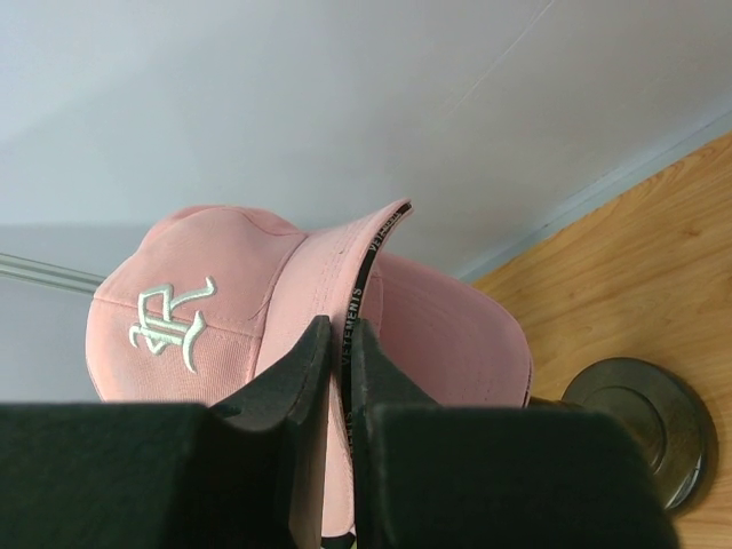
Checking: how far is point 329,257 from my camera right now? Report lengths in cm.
About 17.1 centimeters.
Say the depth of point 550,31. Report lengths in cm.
About 39.9 centimeters.
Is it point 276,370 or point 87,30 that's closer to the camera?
Point 276,370.
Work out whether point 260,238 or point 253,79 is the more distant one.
Point 253,79.
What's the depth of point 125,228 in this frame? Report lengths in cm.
About 70.6 centimeters.
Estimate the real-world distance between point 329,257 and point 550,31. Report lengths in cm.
About 36.1 centimeters.
